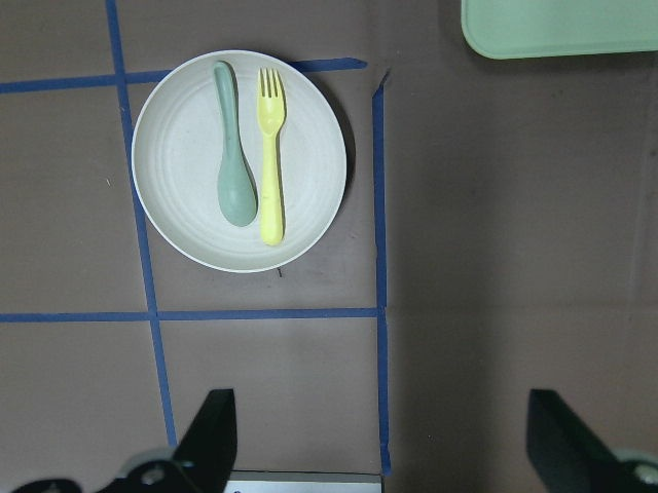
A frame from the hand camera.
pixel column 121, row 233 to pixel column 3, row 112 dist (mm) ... 162
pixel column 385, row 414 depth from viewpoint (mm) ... 516
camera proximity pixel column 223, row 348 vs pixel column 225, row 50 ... pixel column 225, row 50
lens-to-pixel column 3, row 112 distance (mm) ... 472
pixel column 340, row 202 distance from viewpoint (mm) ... 468
